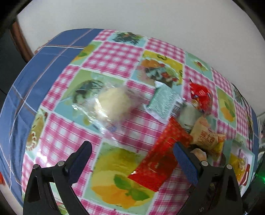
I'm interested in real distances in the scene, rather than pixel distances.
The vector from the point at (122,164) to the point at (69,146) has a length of 4 inches.
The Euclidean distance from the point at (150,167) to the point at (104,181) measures 3 inches.
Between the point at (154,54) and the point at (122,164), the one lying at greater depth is the point at (154,54).
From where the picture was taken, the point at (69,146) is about 6 inches away.
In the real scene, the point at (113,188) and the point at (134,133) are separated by 4 inches, point to point.
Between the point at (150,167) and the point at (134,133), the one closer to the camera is the point at (150,167).
